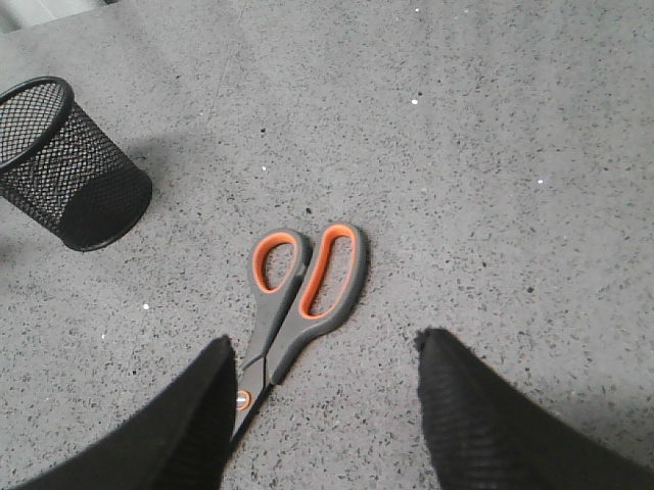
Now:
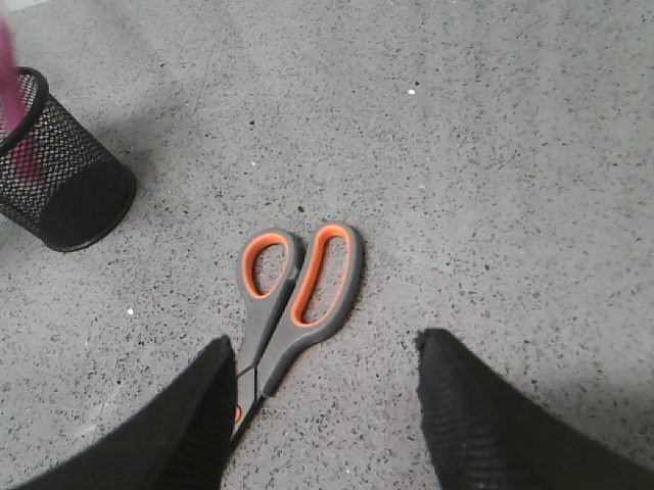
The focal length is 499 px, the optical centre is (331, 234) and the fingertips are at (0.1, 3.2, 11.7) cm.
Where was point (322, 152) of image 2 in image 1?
[329, 158]
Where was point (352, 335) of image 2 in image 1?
[356, 327]
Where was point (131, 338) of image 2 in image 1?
[146, 331]
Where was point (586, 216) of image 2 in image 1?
[578, 217]
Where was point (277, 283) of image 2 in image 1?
[285, 279]
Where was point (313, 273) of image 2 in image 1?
[319, 269]
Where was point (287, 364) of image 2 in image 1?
[294, 354]
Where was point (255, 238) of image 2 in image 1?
[265, 237]
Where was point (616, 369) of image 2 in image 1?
[605, 357]
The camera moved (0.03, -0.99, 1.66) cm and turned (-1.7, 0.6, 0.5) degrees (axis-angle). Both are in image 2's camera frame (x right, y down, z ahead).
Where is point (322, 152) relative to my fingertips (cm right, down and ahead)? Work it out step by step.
In image 1: (329, 158)
Lens distortion: small
With the camera's turn undone = (329, 158) rotated by (1.7, -0.6, -0.5) degrees = (323, 143)
Shift in y = 143 − 152 = -9 px, too small to triangulate
Estimated depth ≈ 34.6 cm
Right of the camera = (x − centre x) × depth / focal length = (322 − 331) × 34.6 / 499 = -0.6 cm
Down from the camera = (y − centre y) × depth / focal length = (152 − 234) × 34.6 / 499 = -5.7 cm
Offset = (right, down, depth) − fingertips = (-0.6, -5.7, 34.6) − (0.1, 3.2, 11.7) = (-0.7, -8.9, 22.9) cm
Between the fingers? no
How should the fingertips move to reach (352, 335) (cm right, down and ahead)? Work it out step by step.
In image 1: (356, 327)
Lens distortion: small
With the camera's turn undone = (356, 327) rotated by (1.7, -0.6, -0.5) degrees = (351, 312)
Shift in y = 312 − 335 = -23 px
Pixels from centre = 312 − 234 = 78 px
Depth = (focal length × move down − pixels from centre × move ahead) / shift = (499 × (-0.99) − 78 × 1.66) / (-23) = (-494.01 − 129.48) / (-23) = -623.49 / (-23) = 27.1 cm
Right of the camera = (x − centre x) × depth / focal length = (352 − 331) × 27.1 / 499 = 1.1 cm
Down from the camera = (y − centre y) × depth / focal length = (335 − 234) × 27.1 / 499 = 5.5 cm
Offset = (right, down, depth) − fingertips = (1.1, 5.5, 27.1) − (0.1, 3.2, 11.7) = (1.0, 2.3, 15.4) cm
Between the fingers? no
